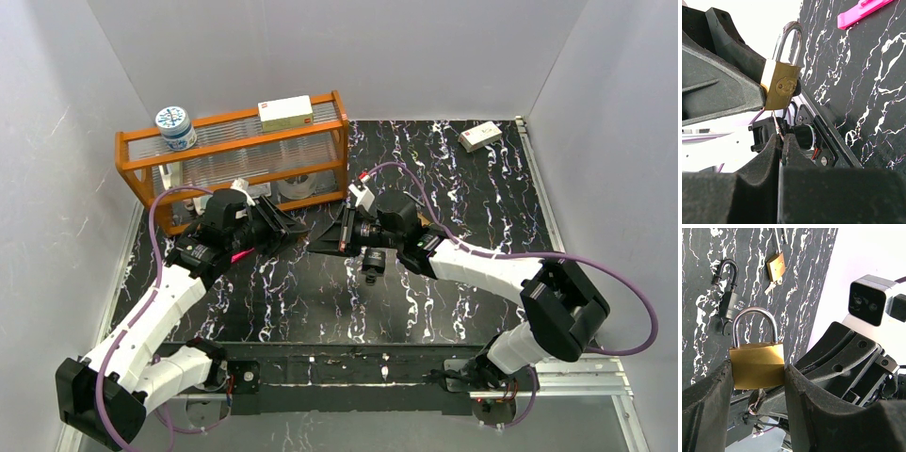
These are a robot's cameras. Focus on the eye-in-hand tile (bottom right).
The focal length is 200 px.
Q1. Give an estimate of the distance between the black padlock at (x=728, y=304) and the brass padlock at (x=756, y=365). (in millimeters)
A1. 235

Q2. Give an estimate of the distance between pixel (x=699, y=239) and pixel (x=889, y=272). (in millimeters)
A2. 641

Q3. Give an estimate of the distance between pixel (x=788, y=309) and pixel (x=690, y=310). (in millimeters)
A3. 322

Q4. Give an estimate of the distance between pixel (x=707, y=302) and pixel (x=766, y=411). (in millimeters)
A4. 233

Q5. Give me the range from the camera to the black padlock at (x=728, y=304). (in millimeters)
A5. 337

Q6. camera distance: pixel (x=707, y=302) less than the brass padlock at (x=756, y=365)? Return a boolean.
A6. False

